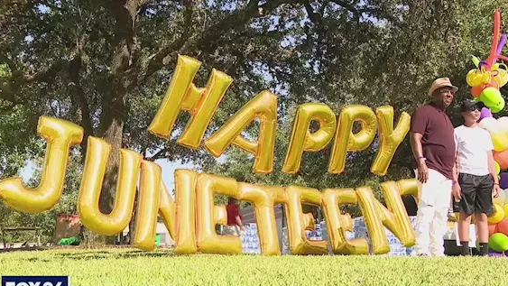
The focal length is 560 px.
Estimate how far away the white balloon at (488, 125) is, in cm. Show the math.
Edges: (478, 123), (498, 123)
Real span ~ 24.0 cm
Apparent span = 498 - 478 = 20 px
Distance from the camera = focal length * real span / apparent span = 560 * 24.0 / 20 = 672.0 cm
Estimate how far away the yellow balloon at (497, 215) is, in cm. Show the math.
Edges: (494, 203), (494, 224)
Real span ~ 24.7 cm
Apparent span = 224 - 203 = 21 px
Distance from the camera = focal length * real span / apparent span = 560 * 24.7 / 21 = 658.7 cm
